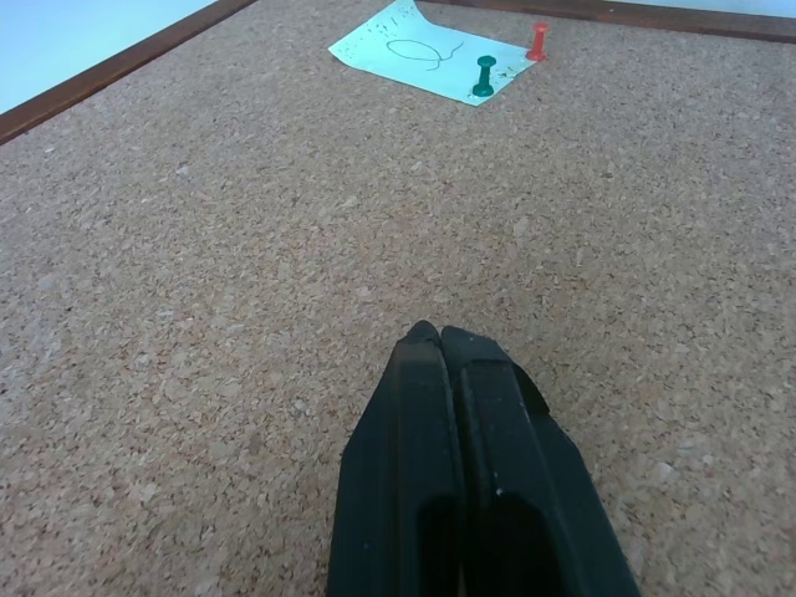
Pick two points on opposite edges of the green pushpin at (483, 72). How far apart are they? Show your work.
True size ≈ 1.4 cm
Edges: (482, 97), (484, 56)
Size in the image = √((484 − 482)² + (97 − 56)²) = 41 px
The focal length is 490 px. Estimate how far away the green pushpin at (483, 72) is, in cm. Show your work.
Distance = focal length × true size ÷ size in the image = 490 × 1.4 ÷ 41 = 16.7 cm
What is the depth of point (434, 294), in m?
0.120
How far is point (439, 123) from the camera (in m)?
0.170
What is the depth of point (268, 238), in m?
0.137
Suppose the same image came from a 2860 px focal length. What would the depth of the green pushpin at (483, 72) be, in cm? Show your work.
Distance = focal length × true size ÷ size in the image = 2860 × 1.4 ÷ 41 = 97.7 cm
